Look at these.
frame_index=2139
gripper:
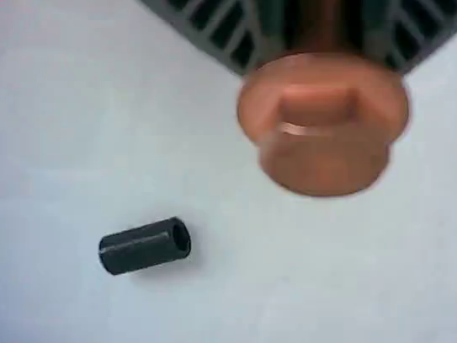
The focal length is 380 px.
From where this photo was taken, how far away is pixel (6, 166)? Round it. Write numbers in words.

thirty centimetres

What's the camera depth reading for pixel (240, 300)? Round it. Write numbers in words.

thirty-one centimetres

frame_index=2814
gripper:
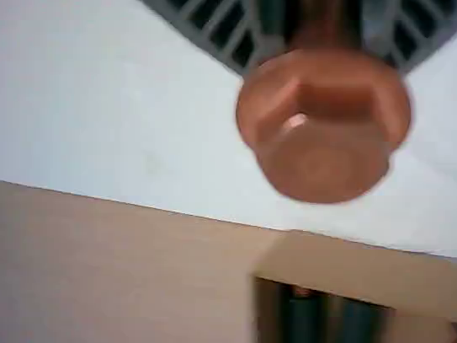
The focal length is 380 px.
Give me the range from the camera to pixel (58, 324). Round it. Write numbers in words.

twenty-eight centimetres

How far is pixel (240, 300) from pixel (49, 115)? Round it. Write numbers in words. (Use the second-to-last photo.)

twenty-two centimetres

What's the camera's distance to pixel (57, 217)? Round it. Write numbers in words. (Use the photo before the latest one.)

thirty centimetres

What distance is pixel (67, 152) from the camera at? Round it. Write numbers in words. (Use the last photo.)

thirty-four centimetres

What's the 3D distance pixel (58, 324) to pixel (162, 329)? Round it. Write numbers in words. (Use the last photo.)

eight centimetres

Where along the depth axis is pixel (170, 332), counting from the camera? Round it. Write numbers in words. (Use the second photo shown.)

thirty centimetres

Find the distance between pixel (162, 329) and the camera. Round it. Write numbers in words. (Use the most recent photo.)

thirty centimetres

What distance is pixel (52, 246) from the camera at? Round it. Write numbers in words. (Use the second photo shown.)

thirty centimetres

